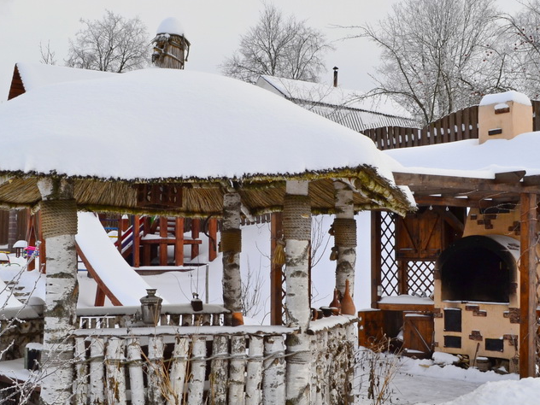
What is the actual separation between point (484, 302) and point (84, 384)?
22.9 feet

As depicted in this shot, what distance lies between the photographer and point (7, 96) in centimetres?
2090

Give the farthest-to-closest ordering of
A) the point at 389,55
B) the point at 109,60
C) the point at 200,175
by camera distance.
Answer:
1. the point at 109,60
2. the point at 389,55
3. the point at 200,175

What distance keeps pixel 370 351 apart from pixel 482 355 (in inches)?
82.2

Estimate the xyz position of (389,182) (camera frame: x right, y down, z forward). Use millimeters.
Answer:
(1047, -173, 5633)

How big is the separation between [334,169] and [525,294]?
15.4ft

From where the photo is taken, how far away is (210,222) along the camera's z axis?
20.3m

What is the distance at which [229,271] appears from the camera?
8.35 metres

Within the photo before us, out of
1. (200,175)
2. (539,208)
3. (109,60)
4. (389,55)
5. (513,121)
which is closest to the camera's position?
(200,175)

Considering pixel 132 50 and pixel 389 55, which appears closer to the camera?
pixel 389 55

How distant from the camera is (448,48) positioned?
83.7ft

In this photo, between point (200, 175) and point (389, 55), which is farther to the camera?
point (389, 55)

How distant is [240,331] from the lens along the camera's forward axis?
5323 millimetres

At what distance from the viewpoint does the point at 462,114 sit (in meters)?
16.9

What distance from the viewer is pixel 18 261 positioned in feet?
66.9

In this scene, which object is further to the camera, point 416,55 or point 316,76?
point 316,76

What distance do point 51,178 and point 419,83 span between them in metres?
23.3

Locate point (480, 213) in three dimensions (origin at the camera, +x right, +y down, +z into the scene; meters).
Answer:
(3.43, 0.18, 10.39)

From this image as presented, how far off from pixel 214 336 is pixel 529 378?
12.9ft

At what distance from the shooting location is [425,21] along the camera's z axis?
26.8 metres

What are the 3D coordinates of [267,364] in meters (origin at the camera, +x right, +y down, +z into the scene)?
(-0.02, 1.37, 5.36)

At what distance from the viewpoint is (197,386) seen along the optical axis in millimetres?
5124

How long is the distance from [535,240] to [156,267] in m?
11.6
